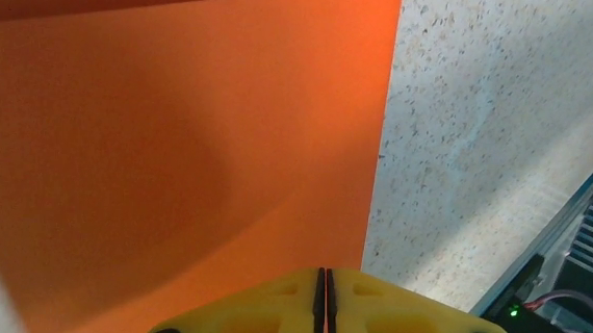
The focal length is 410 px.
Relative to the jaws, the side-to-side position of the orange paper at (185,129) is 27 mm to the left.
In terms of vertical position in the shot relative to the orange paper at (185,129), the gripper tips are further down.
